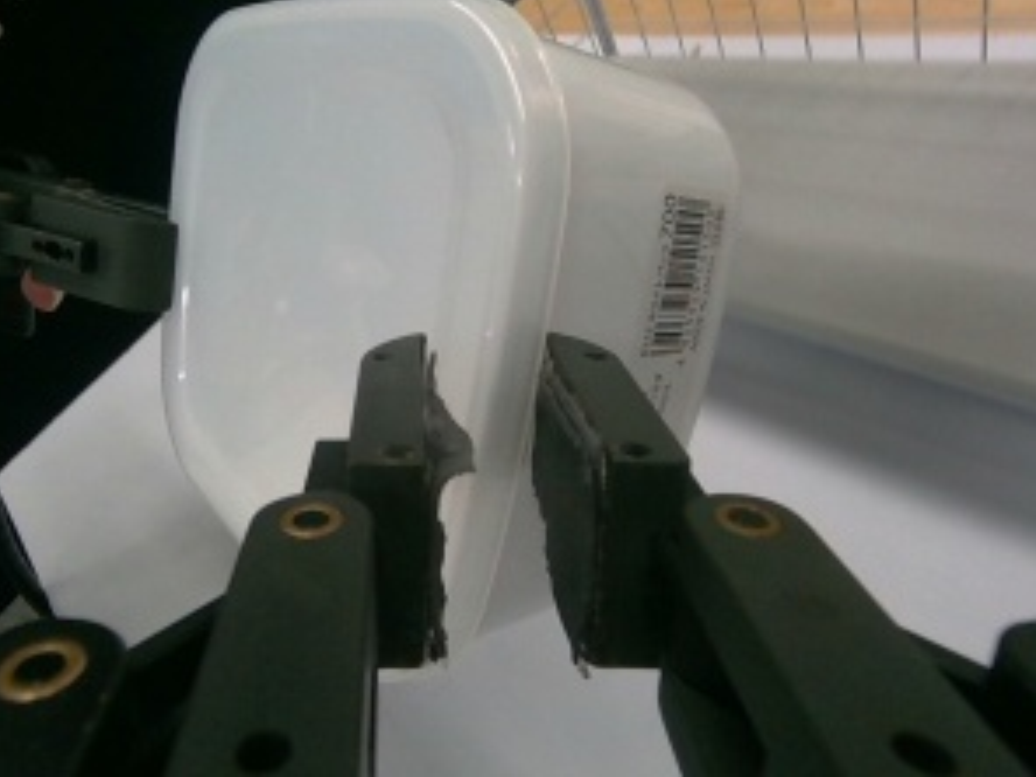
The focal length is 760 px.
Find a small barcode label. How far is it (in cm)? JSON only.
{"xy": [691, 215], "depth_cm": 14.1}
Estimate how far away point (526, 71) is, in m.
0.098
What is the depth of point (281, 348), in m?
0.174
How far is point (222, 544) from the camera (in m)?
0.383
